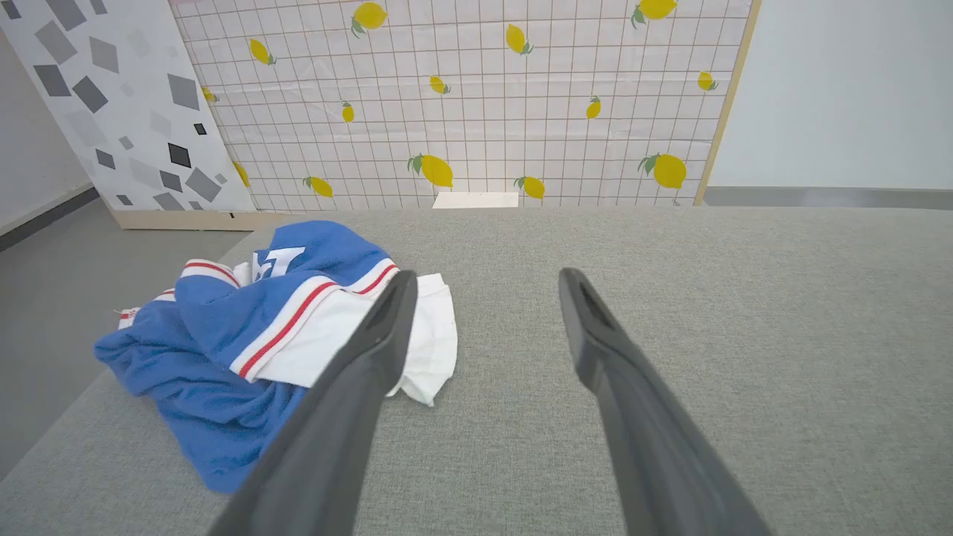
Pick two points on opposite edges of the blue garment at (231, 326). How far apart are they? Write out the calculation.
Actual size ≈ 16.8 cm
Edges: (164, 419), (308, 222)
Size in the image = sqrt((308 - 164)^2 + (419 - 222)^2) = 244 px
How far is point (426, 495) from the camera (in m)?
0.19
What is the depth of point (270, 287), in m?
0.25
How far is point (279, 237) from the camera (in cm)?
29.9
